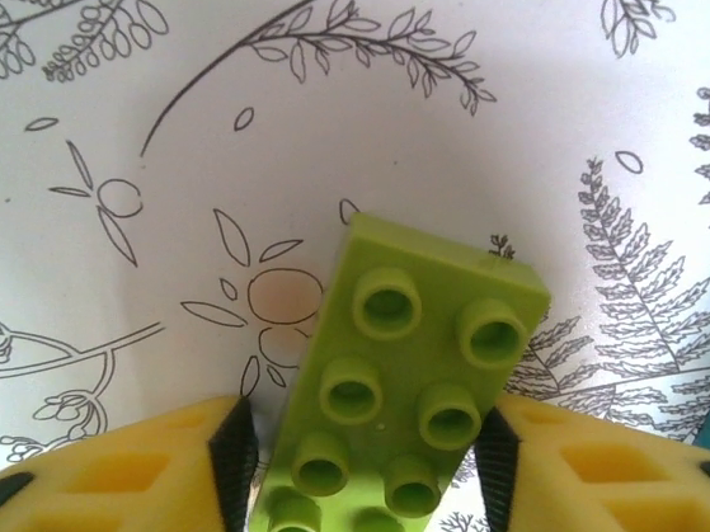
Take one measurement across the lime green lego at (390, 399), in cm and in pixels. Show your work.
Actual span ≈ 3.0 cm
Edges: (301, 369), (478, 429)
Apparent span = √((478 - 301)² + (429 - 369)²) = 187 px
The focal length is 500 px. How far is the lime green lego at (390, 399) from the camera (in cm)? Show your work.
Distance from the camera = focal length · actual span / apparent span = 500 · 3.0 / 187 = 8.0 cm
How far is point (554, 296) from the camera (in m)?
0.083
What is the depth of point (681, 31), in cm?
6.8
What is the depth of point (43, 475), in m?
0.063
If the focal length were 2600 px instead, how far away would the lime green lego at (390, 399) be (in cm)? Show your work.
Distance from the camera = focal length · actual span / apparent span = 2600 · 3.0 / 187 = 41.7 cm
